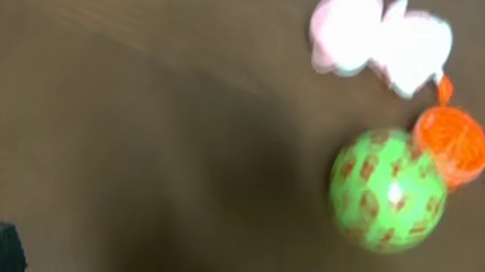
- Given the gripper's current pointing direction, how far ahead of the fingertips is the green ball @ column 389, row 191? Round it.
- The green ball @ column 389, row 191: 0.13 m.
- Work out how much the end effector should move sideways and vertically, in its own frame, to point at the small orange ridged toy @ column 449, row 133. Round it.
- It's 0.14 m to the right and 0.11 m down.
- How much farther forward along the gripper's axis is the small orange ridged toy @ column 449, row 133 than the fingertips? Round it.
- Estimated 0.21 m.
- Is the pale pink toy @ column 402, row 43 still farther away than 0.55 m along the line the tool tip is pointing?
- no
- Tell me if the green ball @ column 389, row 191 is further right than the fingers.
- yes
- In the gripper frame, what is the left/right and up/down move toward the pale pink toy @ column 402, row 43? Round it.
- Aligning the claw with the pale pink toy @ column 402, row 43 in gripper coordinates takes 0.11 m to the right and 0.06 m down.
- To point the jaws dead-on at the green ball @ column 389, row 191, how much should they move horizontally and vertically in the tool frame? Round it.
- Aligning the claw with the green ball @ column 389, row 191 in gripper coordinates takes 0.07 m to the right and 0.09 m down.
